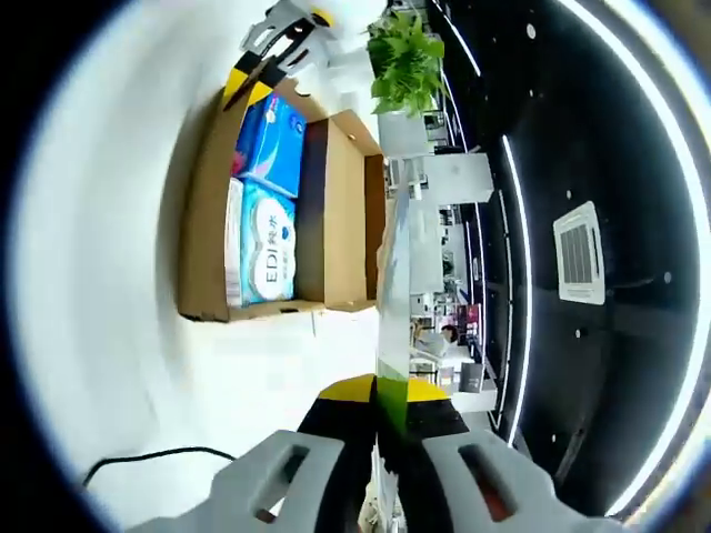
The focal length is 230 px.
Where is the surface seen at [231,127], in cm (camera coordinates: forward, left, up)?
(15.3, 12.6, 12.9)

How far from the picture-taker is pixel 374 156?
452mm

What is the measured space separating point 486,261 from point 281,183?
569.3 centimetres

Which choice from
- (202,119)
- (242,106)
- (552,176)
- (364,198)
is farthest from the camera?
(552,176)

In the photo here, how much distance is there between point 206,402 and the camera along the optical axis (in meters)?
0.180

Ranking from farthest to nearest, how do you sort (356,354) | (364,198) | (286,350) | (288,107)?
(356,354), (364,198), (286,350), (288,107)

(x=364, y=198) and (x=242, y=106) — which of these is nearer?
(x=242, y=106)

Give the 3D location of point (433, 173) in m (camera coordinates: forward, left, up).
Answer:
(4.915, -1.404, 2.213)

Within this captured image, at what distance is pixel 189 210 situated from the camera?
0.558 ft

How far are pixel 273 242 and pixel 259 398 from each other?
0.702ft

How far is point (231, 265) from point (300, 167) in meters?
0.207

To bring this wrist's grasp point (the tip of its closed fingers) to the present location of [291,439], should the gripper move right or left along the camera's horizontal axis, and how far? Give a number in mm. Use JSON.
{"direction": "left", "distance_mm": 35}

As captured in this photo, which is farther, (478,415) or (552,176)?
(478,415)

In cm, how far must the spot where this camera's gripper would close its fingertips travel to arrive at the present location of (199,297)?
15.9

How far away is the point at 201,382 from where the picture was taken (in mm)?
182

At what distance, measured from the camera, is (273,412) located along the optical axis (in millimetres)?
283

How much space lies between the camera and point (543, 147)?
7.303ft

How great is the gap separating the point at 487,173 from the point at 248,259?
18.653ft

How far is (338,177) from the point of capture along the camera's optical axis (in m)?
0.343

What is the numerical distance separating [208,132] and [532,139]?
12.623 ft

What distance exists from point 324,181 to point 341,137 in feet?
0.392

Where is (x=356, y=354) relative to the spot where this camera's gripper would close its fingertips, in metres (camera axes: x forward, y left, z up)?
(0.486, 0.055, -0.175)

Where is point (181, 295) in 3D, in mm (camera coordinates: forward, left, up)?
(167, 180, -24)

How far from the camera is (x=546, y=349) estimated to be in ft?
8.865

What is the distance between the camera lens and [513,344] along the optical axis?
13.482 ft

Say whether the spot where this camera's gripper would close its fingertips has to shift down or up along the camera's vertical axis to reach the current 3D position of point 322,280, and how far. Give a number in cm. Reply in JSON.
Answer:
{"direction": "up", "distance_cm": 4.3}
